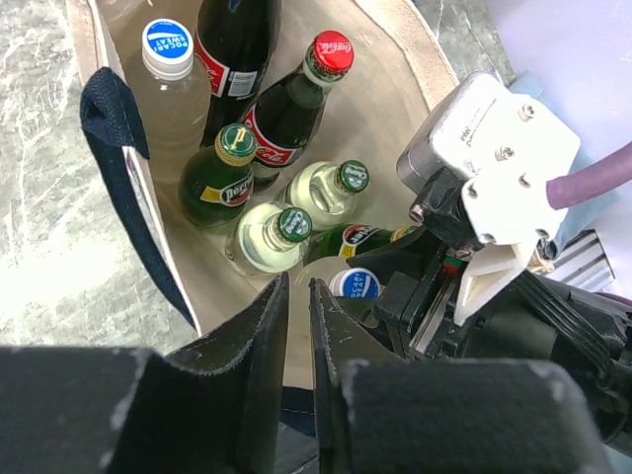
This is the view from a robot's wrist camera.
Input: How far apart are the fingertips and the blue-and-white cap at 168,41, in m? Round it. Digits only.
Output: 0.18
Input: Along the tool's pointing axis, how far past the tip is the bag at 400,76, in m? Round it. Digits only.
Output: 0.19
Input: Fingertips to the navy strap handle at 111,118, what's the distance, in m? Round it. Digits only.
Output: 0.11
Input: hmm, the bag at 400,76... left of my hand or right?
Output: right
